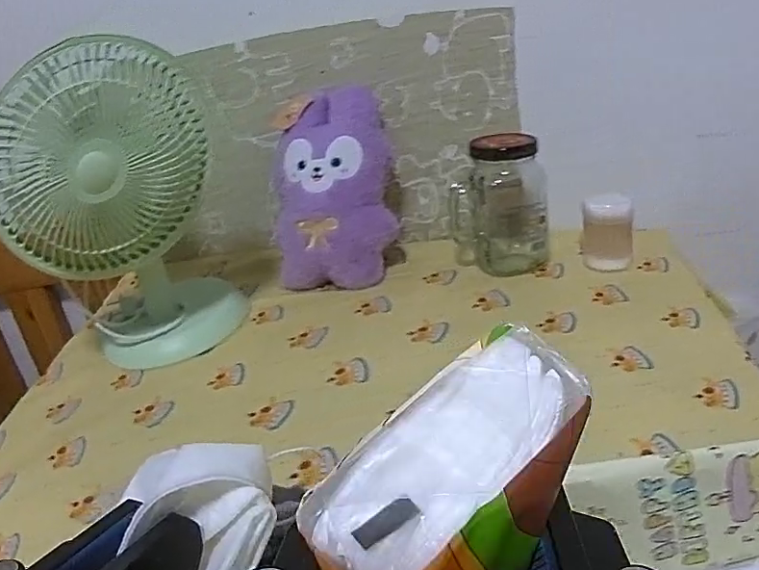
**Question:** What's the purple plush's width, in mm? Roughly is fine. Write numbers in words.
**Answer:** One hundred twenty-two millimetres

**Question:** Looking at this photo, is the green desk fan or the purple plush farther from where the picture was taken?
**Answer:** The purple plush

